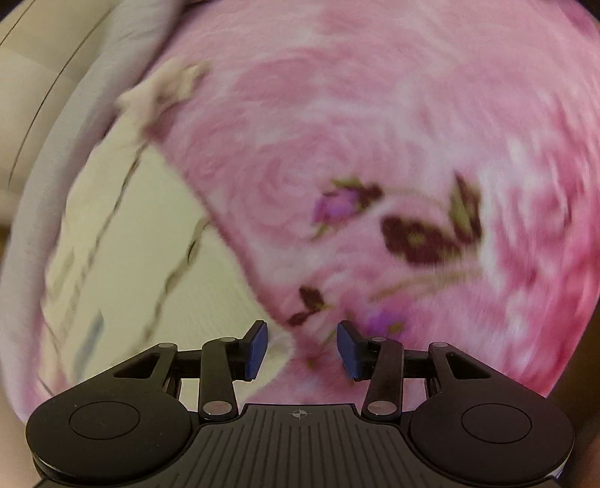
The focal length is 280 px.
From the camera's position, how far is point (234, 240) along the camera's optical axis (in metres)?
0.213

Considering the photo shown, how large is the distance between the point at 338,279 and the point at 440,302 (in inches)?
2.45

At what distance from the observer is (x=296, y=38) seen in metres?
0.274

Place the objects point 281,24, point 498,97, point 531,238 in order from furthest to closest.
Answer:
point 281,24
point 498,97
point 531,238

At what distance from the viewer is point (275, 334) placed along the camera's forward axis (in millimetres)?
174

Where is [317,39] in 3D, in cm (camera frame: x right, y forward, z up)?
(2.1, 25.6, 26.7)

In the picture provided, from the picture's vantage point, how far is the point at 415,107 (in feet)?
0.582

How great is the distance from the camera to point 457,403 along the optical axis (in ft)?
0.179

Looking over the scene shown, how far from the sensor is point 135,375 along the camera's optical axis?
2.88 inches

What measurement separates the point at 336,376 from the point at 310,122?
0.638 feet

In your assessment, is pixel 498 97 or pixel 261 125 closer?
pixel 498 97

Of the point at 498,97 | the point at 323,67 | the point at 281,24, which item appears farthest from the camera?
the point at 281,24

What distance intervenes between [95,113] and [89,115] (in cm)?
1.7

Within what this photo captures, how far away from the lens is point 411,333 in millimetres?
142

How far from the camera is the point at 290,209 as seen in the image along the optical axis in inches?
7.83

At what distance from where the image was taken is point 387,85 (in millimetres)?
194

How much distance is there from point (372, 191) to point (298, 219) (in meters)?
0.054

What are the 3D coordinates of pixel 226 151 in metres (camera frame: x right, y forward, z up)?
(-0.071, 0.251, 0.108)

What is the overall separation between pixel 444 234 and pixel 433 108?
104mm

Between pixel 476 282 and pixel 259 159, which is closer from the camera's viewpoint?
pixel 476 282

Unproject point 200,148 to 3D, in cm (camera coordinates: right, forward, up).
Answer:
(-10.7, 27.3, 12.4)

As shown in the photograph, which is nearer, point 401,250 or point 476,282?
point 476,282

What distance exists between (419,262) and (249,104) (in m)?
0.236
